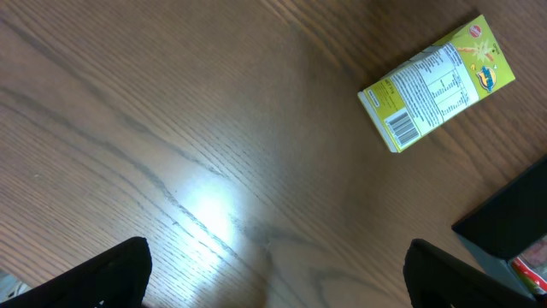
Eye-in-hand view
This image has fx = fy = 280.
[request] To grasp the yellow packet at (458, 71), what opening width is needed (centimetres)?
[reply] 7.6cm
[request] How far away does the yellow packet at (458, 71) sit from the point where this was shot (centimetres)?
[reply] 28.7cm
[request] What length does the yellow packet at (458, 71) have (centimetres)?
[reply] 15.1cm
